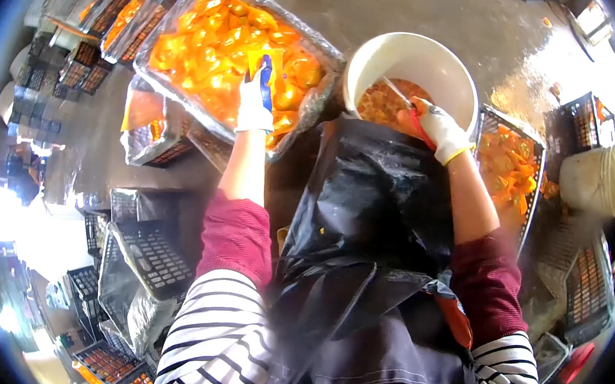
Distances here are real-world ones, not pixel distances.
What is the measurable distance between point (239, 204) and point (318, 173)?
14.2cm

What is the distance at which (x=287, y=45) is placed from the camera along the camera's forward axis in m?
0.482

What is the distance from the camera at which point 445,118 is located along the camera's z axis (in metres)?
0.315

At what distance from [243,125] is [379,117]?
0.455m

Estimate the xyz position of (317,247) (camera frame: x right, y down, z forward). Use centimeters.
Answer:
(1.6, 9.6, 38.1)

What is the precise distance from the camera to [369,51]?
439 mm

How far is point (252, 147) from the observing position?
36.2cm

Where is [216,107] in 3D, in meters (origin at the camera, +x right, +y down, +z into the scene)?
(-0.218, -0.198, 0.473)

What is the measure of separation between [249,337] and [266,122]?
33.7cm

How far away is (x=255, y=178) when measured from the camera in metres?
0.354

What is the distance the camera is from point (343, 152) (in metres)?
0.343

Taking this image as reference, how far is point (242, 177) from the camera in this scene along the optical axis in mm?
337

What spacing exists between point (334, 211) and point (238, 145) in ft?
0.631

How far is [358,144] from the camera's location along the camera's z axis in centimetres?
34.4

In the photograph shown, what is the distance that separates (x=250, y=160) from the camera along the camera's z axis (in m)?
0.354

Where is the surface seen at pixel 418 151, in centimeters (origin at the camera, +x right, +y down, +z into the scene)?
(18.8, -6.7, 34.0)

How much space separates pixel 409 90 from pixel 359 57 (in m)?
0.260
